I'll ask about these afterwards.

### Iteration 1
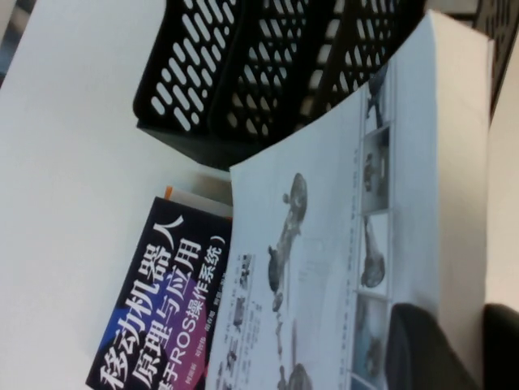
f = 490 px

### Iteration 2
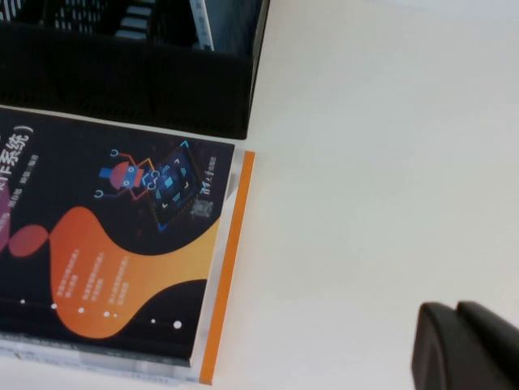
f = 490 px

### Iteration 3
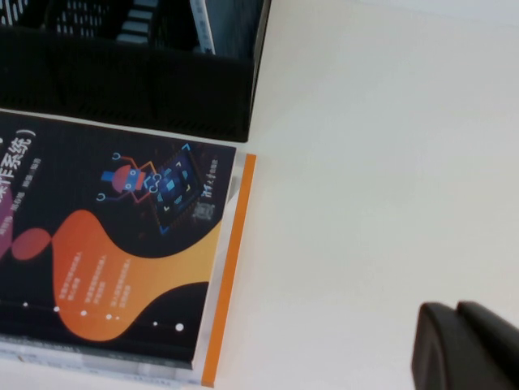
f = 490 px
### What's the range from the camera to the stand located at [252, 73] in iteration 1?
39.6 cm.

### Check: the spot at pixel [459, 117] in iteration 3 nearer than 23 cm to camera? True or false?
False.

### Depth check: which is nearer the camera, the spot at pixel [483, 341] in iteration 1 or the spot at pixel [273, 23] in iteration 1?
The spot at pixel [483, 341] in iteration 1.

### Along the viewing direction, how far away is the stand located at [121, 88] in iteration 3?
39.2 cm.

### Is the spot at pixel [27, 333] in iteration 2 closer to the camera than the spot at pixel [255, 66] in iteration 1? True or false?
True.

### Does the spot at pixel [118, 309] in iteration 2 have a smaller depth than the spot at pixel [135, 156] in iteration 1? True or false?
True.

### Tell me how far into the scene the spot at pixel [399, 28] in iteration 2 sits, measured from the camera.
51.0 cm.

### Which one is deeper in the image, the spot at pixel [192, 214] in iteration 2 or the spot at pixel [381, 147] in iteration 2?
The spot at pixel [381, 147] in iteration 2.

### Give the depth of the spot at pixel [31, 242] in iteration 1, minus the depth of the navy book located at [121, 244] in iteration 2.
24.2 cm.

